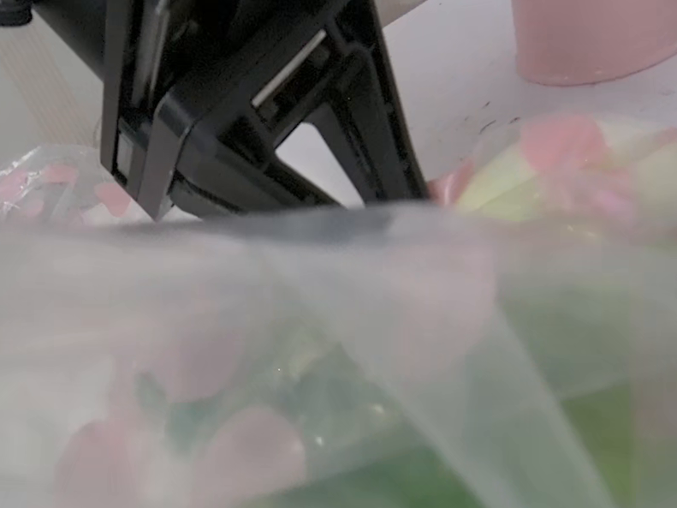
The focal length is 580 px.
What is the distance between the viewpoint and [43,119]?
18.93 inches

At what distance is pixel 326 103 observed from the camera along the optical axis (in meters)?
0.179

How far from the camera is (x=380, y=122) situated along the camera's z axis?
0.172 m

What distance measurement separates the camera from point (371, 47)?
0.538 feet

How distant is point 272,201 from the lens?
155 mm

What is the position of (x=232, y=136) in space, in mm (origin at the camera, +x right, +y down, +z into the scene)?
(-28, -27, 147)

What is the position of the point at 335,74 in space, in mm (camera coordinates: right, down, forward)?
(-2, -45, 164)

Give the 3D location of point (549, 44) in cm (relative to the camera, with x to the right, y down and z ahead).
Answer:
(11.1, -10.4, 35.0)

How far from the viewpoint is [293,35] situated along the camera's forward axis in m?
0.147

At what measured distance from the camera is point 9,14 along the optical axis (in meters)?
0.155

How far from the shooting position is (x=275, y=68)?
0.144 meters

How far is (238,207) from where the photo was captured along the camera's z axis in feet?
0.521
